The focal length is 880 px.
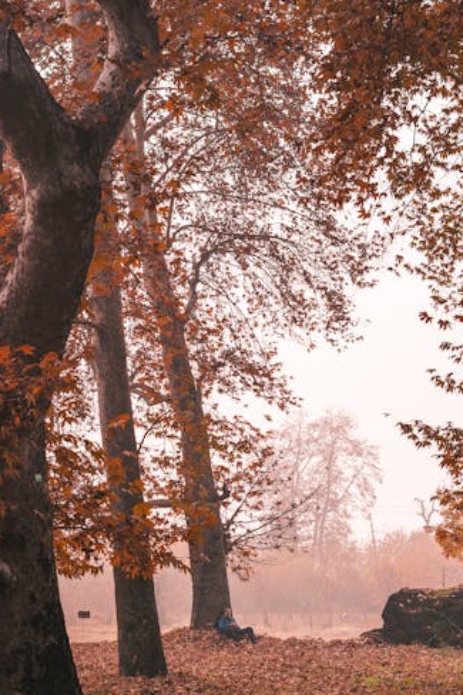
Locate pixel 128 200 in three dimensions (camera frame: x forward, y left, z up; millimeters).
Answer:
(19406, 2209, 3168)

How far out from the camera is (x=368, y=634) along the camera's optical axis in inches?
897

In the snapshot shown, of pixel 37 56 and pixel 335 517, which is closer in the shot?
pixel 37 56

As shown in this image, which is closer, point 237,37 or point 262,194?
point 237,37

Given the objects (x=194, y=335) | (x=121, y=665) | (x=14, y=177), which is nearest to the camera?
(x=14, y=177)

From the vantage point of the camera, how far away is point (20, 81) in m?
8.99

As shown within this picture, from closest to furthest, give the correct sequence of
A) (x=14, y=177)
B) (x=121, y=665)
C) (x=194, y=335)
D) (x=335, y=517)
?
(x=14, y=177) < (x=121, y=665) < (x=194, y=335) < (x=335, y=517)

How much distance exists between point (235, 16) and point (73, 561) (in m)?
6.70

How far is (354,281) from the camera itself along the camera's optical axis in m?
20.3

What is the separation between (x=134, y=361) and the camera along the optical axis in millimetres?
20318

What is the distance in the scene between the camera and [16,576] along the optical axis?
363 inches

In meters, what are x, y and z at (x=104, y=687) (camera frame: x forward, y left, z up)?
(14.05, 2.06, -5.51)

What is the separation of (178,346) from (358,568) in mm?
42162

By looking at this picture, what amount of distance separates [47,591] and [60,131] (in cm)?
487

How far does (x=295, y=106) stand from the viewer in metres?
19.5

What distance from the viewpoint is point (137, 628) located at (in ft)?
49.7

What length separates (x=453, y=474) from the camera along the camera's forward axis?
12473 mm

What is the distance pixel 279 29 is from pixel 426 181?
3.54 m

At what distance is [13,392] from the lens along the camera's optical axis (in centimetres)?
896

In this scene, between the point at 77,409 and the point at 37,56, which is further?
the point at 37,56

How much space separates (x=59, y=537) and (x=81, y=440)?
47.2 inches

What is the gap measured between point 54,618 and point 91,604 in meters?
50.9

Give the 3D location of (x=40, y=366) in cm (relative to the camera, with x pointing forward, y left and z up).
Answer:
(884, 189, -20)
